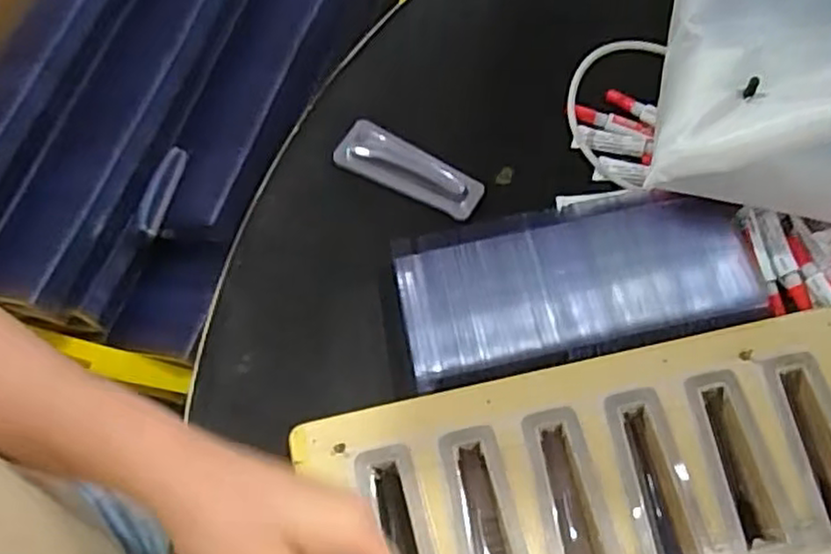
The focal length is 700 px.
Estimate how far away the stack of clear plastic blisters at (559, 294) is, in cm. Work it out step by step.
Edge pixels: (402, 323), (746, 244)
Actual size ≈ 23.1 cm
Size in the image = sqrt((746 - 402)^2 + (323 - 244)^2) = 353 px
Distance from the camera = focal length * actual size / size in the image = 700 * 23.1 / 353 = 45.8 cm
